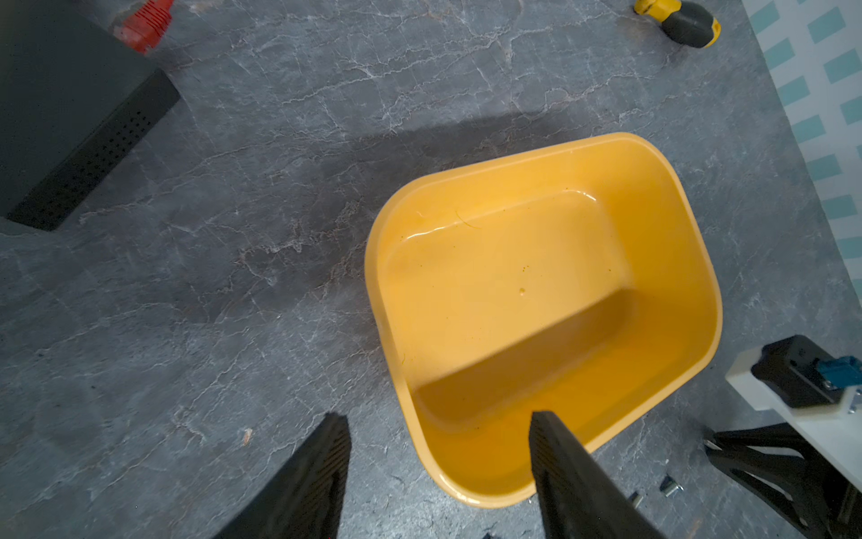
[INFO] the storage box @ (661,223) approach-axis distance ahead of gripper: 0.17 metres.
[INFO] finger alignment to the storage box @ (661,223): Right 0.19 metres; up 0.00 metres.
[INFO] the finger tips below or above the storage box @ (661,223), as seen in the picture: Below.
